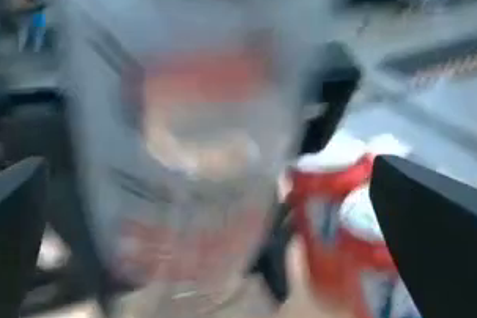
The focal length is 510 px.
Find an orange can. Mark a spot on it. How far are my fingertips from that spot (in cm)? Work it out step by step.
Where the fingertips would meet: at (215, 172), depth ≈ 10.9 cm
Orange can: at (326, 175), depth ≈ 35.4 cm
Forward = object depth - fingertip depth = 35.4 - 10.9 = 24.5 cm
Right of the fingertips ≈ 10.2 cm
Down from the fingertips ≈ 4.4 cm
Total distance = sqrt(forward^2 + right^2 + down^2) = sqrt(24.5^2 + 10.2^2 + 4.4^2) = 26.9 cm
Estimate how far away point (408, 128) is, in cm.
260.1
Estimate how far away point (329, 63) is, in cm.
22.6
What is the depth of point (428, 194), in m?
0.086
